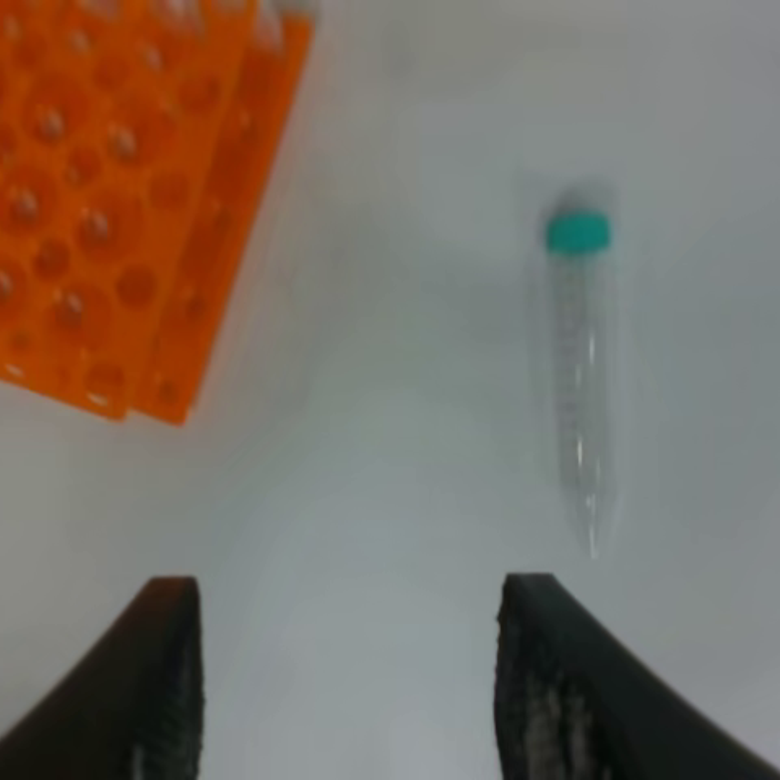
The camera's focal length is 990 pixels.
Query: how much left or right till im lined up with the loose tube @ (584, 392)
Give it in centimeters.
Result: It's 9.8 centimeters to the right.
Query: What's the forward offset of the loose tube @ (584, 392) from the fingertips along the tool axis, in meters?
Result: About 0.222 meters.
